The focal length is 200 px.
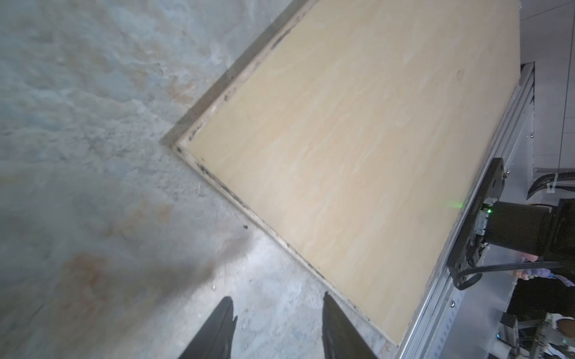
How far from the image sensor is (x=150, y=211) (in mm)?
86

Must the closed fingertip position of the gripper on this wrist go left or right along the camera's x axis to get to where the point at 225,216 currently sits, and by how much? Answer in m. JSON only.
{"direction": "left", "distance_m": 0.028}

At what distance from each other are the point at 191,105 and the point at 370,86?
12.5cm

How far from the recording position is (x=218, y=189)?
100mm

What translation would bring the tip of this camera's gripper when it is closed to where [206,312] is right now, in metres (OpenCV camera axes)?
(-0.038, 0.010, 0.010)

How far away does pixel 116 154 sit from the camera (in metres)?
0.078

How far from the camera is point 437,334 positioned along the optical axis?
0.299m

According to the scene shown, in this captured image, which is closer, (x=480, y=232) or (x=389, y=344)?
(x=389, y=344)

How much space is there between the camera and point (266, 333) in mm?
130

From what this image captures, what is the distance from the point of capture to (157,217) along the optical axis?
3.47 inches

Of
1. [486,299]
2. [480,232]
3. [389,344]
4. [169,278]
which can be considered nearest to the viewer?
[169,278]

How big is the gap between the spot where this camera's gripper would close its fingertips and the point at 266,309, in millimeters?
39

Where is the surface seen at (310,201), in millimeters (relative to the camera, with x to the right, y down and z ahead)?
(20, 8, 131)

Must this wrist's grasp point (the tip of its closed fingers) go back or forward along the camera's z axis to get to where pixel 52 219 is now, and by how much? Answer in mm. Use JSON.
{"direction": "back", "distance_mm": 24}

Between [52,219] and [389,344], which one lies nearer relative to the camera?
[52,219]

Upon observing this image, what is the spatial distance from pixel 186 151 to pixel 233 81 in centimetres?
3.8

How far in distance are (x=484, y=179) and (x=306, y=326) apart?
0.363 metres

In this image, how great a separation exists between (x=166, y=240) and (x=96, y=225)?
1.00 inches

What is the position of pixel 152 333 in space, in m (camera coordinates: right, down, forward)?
(-0.059, 0.063, 0.093)

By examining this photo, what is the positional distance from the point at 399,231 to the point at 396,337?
0.119 meters

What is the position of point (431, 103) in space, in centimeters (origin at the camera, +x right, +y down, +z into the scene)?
(14.9, -7.8, 19.5)

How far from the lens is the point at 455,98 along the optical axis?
22.1 cm

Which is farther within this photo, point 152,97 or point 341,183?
point 341,183

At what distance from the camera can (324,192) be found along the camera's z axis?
0.449 feet

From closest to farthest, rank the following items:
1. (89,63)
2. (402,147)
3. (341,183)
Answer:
(89,63)
(341,183)
(402,147)

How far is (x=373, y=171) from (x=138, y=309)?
168 millimetres

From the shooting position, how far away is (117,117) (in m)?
0.077
